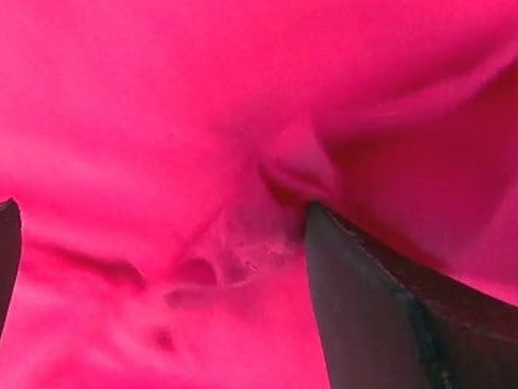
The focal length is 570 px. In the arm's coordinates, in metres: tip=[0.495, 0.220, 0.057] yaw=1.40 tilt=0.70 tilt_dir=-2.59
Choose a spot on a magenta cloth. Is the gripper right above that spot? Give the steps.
Magenta cloth: at (160, 93)
Going straight down, the gripper lands at: (216, 172)
Gap right in the image: about -0.018 m
Gap up in the image: about 0.022 m
Image right, in the arm's axes = (cos(yaw), sin(yaw)) = (cos(1.40), sin(1.40)) = (0.170, 0.985)
Image up, in the arm's axes = (-sin(yaw), cos(yaw)) = (-0.985, 0.170)
Move = gap right * image right + gap up * image up = -0.018 * (0.170, 0.985) + 0.022 * (-0.985, 0.170) = (-0.025, -0.014) m
New position = tip + move = (0.495, 0.220) + (-0.025, -0.014) = (0.470, 0.206) m
Distance to move = sqrt((-0.025)^2 + (-0.014)^2) = 0.029 m
Lined up (within 0.02 m)? 0.029 >= 0.02, so no
